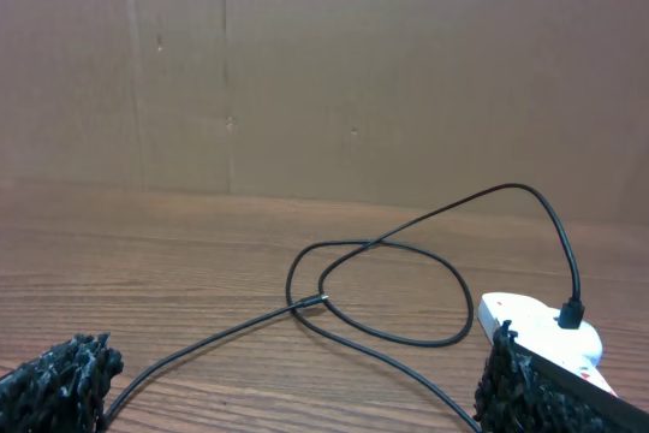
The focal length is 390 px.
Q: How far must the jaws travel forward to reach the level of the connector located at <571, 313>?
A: around 0.158 metres
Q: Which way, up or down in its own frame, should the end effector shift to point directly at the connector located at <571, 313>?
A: down
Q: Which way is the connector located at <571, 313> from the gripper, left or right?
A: right
